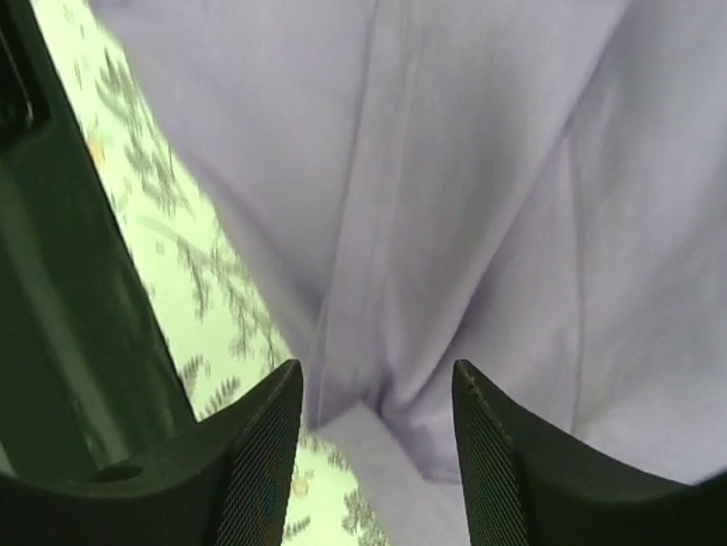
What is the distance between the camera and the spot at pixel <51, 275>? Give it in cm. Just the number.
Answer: 26.6
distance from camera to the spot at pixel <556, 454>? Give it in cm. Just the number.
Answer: 8.2
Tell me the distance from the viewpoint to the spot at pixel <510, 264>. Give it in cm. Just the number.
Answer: 20.4
